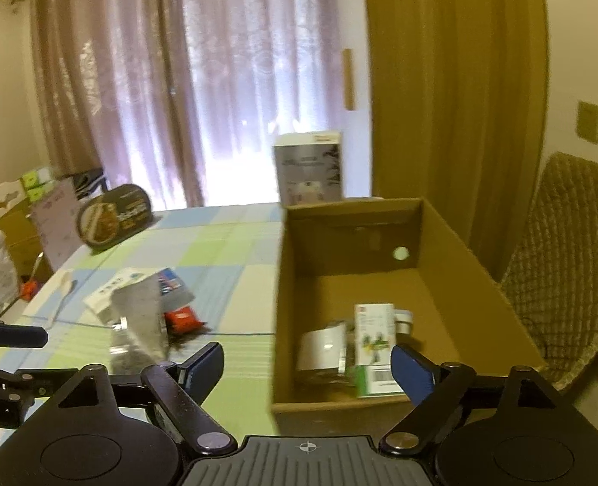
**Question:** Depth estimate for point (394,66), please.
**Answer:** 64.6 cm.

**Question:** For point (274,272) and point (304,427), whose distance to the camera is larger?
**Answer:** Point (274,272).

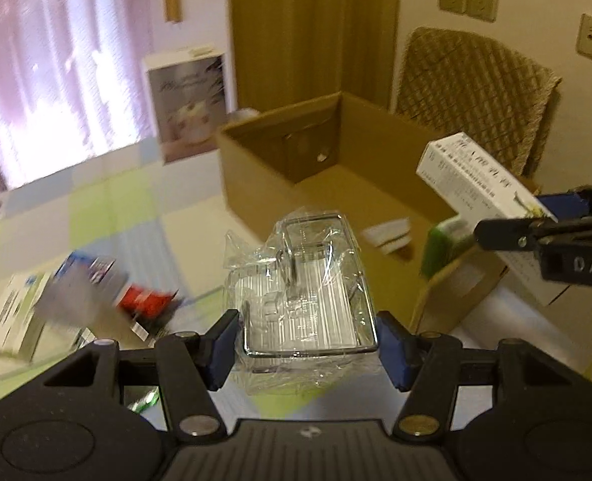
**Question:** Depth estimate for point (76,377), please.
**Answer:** 8.0 cm.

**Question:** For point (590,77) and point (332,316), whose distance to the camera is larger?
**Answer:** Point (590,77).

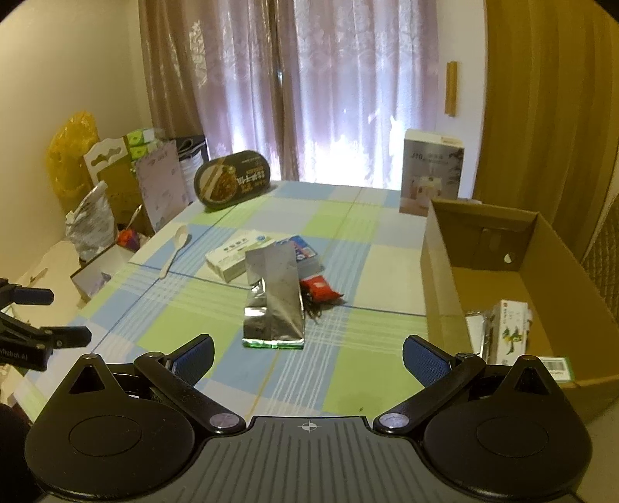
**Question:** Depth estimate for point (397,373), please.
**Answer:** 33.3 cm.

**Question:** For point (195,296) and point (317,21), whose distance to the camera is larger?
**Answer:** Point (317,21).

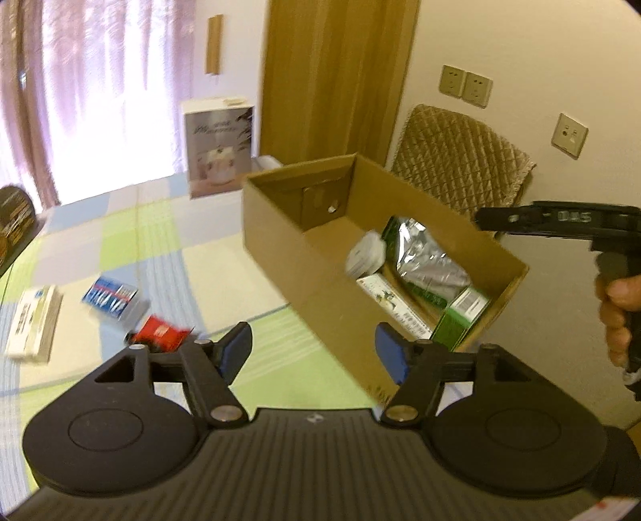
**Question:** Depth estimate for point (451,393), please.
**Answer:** 30.5 cm.

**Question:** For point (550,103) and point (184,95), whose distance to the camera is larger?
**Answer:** Point (184,95).

